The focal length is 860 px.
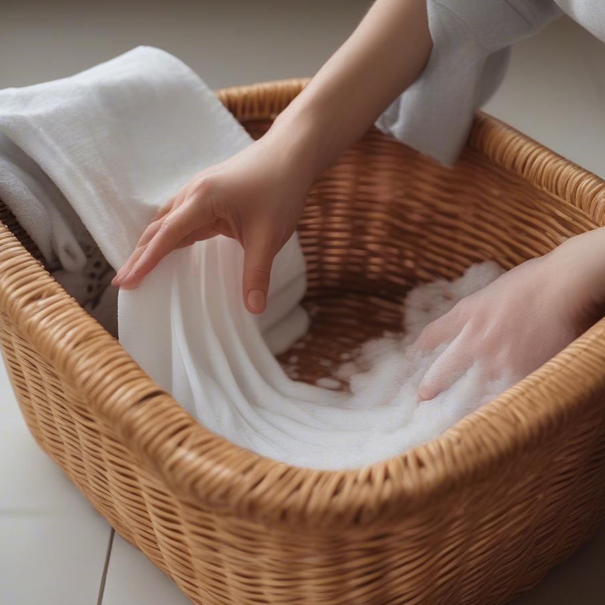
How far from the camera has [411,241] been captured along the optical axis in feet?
3.02

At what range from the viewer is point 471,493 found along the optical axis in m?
0.51

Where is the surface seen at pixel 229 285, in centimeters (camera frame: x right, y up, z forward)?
(-7, 2, 78)

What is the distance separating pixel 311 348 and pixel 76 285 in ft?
0.82

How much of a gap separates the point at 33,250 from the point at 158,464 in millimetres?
340

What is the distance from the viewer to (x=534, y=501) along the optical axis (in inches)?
23.9

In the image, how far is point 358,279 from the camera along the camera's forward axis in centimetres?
96

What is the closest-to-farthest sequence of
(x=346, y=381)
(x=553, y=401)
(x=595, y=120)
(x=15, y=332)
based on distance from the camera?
(x=553, y=401) → (x=15, y=332) → (x=346, y=381) → (x=595, y=120)

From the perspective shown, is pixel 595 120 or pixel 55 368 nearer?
pixel 55 368

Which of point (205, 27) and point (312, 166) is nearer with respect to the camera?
point (312, 166)

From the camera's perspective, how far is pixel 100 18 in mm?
1542

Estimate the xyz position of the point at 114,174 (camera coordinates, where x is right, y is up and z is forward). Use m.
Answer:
(-0.17, 0.12, 0.77)

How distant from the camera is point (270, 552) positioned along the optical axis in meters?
0.52

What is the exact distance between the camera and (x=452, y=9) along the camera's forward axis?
30.5 inches

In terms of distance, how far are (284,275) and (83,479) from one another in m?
0.28

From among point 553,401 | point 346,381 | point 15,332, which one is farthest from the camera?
point 346,381

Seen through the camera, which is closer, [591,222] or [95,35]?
[591,222]

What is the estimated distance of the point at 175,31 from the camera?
152 cm

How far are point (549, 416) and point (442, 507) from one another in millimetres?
84

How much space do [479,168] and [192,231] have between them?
0.31 meters

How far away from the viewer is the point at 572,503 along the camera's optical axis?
66cm

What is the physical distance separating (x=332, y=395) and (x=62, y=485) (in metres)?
0.28

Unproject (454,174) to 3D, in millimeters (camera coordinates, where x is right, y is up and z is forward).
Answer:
(156, 130, 873)
